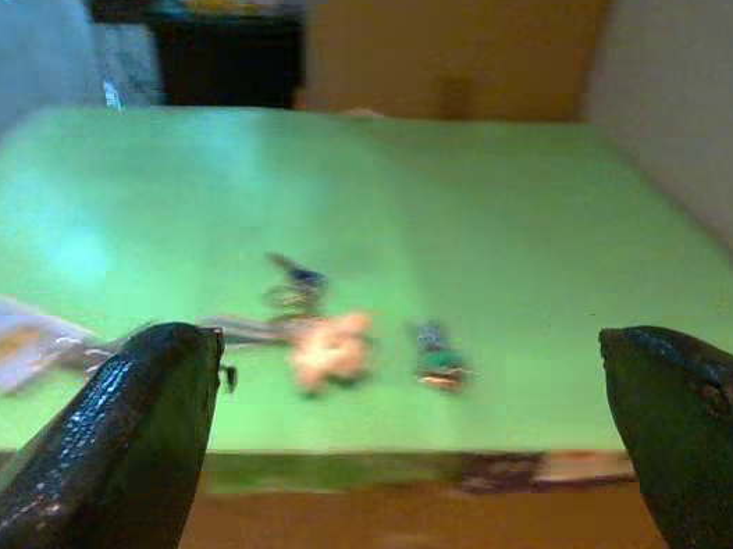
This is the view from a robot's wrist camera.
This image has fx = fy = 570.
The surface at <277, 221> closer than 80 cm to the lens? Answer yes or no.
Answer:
yes
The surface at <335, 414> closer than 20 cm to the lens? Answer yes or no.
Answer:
no
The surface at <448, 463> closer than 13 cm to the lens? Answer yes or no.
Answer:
no
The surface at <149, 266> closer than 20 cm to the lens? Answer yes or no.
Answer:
no
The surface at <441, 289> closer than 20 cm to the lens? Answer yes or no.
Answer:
no
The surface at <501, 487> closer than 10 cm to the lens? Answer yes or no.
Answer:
no
